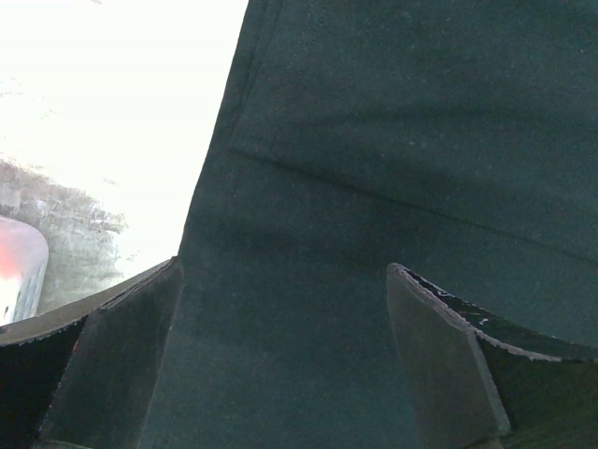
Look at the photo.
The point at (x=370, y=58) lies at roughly 20.2 cm from the camera.
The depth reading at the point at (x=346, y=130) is 21.2 cm.
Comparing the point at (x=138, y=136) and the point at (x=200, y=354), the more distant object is the point at (x=200, y=354).
